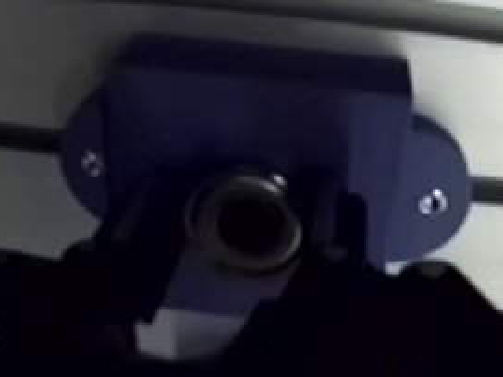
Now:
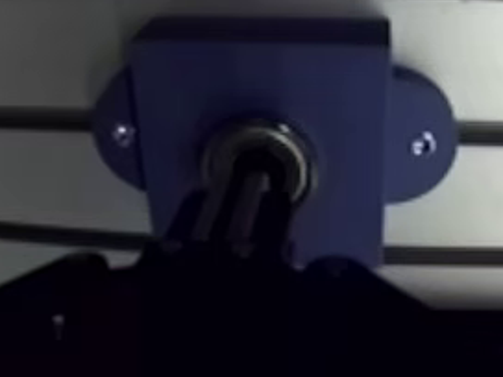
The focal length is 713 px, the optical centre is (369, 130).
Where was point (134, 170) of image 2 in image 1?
[103, 205]
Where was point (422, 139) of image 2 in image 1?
[431, 196]
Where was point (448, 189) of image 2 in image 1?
[452, 249]
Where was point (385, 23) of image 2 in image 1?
[403, 64]
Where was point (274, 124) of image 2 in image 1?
[268, 174]
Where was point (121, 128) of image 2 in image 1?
[91, 156]
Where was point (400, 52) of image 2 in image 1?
[418, 99]
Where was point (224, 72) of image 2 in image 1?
[218, 109]
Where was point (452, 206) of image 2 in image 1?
hidden
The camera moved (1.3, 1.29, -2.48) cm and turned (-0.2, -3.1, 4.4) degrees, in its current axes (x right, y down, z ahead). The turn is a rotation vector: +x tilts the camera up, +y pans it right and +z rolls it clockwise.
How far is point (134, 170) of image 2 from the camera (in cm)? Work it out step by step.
Match in image 1: (103, 205)
Lens distortion: too large to triangulate
Depth: about 22.7 cm
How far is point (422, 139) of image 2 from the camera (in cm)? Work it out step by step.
Match in image 1: (431, 196)
Lens distortion: small
Corrected for the turn = (431, 196) rotated by (0.2, 3.1, -4.4) degrees = (475, 187)
Parallax in x = 475 - 422 = 53 px
Pixels from centre = 475 - 369 = 106 px
Depth = (focal length * move right - pixels from centre * move ahead) / parallax = (713 * 1.3 - 106 * (-2.48)) / 53 = (926.9 - (-262.88)) / 53 = 1189.78 / 53 = 22.4 cm
